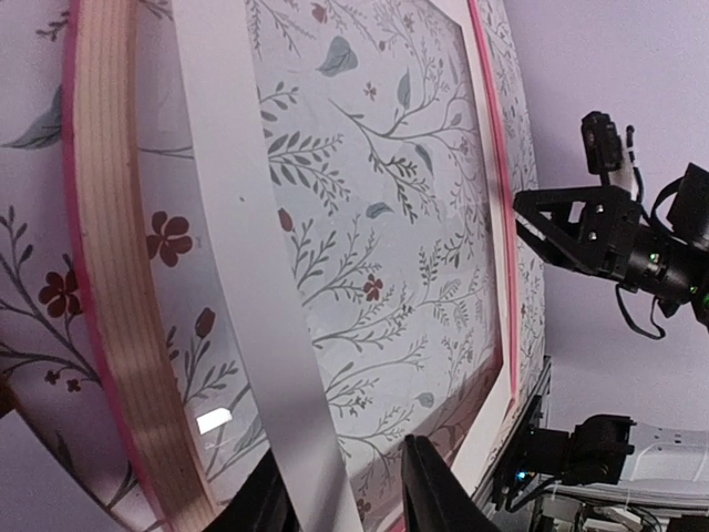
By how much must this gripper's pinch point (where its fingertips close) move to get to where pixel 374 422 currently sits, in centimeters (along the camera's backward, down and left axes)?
(-8.9, 3.2, -1.2)

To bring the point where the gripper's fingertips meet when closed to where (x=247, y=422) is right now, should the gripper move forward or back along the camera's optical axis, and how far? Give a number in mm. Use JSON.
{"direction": "forward", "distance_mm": 30}

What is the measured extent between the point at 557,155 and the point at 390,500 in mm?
555

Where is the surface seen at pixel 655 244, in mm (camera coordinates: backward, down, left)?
(-247, -14, -256)

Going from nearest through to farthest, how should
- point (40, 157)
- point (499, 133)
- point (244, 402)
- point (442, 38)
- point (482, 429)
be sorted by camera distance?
1. point (40, 157)
2. point (244, 402)
3. point (442, 38)
4. point (482, 429)
5. point (499, 133)

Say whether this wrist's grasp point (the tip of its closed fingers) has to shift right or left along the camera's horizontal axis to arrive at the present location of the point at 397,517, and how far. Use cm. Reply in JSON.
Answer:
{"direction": "right", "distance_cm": 2.9}

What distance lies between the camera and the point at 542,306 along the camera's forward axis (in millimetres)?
516

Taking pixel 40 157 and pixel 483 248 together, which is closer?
pixel 40 157

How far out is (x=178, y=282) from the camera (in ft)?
0.35

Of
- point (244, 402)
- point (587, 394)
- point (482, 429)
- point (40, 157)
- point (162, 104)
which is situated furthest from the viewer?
point (587, 394)

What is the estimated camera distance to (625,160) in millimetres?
254

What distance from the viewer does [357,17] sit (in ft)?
0.58

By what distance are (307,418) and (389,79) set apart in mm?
183

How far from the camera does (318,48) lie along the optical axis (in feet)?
0.51

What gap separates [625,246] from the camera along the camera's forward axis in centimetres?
23.0

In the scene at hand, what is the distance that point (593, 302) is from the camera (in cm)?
53.4

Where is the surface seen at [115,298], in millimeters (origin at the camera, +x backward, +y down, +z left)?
(-85, 10, 62)

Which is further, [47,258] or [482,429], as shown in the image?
[482,429]

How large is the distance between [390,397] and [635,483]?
386mm

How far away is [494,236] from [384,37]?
0.20m

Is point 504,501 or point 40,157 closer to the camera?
point 40,157

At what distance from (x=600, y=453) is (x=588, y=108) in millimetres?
500

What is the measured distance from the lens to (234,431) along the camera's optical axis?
0.12 meters

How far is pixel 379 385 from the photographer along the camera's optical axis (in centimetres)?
18.6

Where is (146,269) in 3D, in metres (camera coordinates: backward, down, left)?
(-0.096, 0.003, 0.057)

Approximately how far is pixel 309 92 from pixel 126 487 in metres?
0.16

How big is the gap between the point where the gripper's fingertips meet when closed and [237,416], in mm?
48
